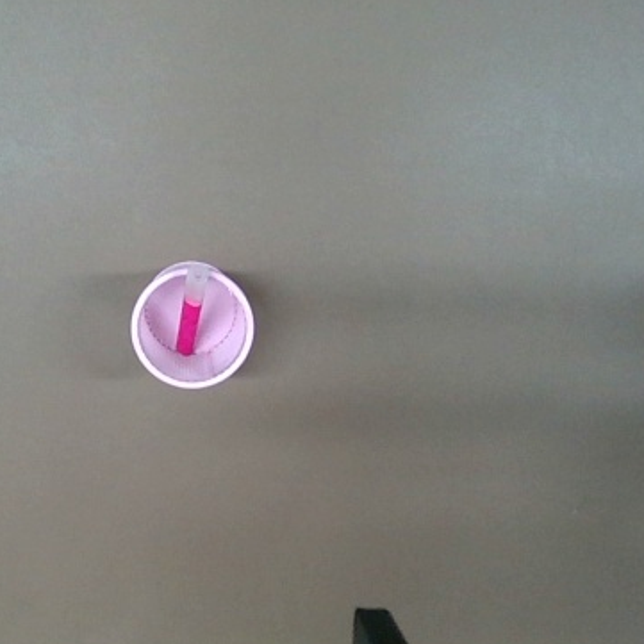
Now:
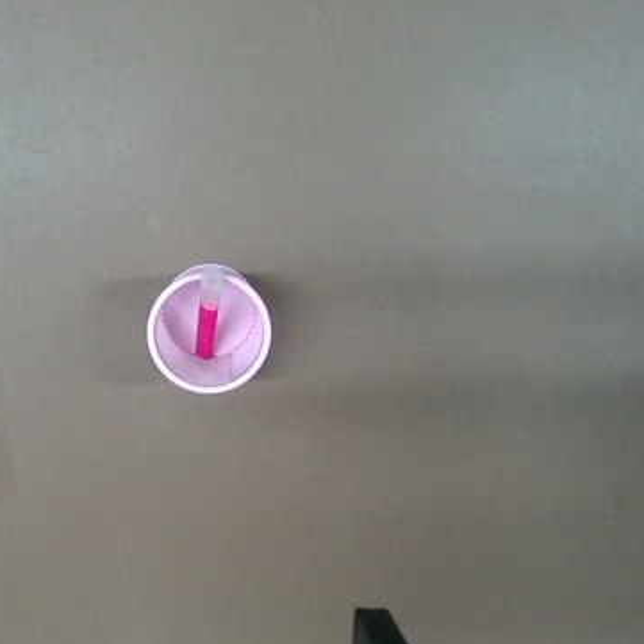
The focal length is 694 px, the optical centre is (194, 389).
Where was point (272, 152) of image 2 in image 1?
[256, 153]
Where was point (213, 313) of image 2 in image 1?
[196, 309]
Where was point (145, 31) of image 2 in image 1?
[135, 28]
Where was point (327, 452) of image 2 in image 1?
[303, 450]
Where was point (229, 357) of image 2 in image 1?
[209, 354]
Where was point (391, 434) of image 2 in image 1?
[366, 434]
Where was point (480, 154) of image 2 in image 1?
[458, 162]
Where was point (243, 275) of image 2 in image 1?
[226, 274]
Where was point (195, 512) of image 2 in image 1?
[171, 508]
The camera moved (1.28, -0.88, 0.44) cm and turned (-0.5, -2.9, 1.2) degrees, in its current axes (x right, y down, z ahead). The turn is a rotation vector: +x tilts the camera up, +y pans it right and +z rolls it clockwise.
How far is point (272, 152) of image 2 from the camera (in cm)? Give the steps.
In image 1: (256, 153)
Lens distortion: small
With the camera's turn undone = (256, 153) rotated by (0.5, 2.9, -1.2) degrees = (287, 143)
Shift in x = 287 - 272 = 15 px
Pixels from centre = 287 - 194 = 93 px
Depth = (focal length · move right - pixels from centre · move ahead) / shift = (694 · 1.28 - 93 · 0.44) / 15 = (888.32 - 40.92) / 15 = 847.4 / 15 = 56.5 cm
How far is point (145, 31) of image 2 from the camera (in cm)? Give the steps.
In image 1: (135, 28)
Lens distortion: small
With the camera's turn undone = (135, 28) rotated by (0.5, 2.9, -1.2) degrees = (162, 22)
Shift in x = 162 - 145 = 17 px
Pixels from centre = 162 - 194 = -32 px
Depth = (focal length · move right - pixels from centre · move ahead) / shift = (694 · 1.28 - (-32) · 0.44) / 17 = (888.32 - (-14.08)) / 17 = 902.4 / 17 = 53.1 cm
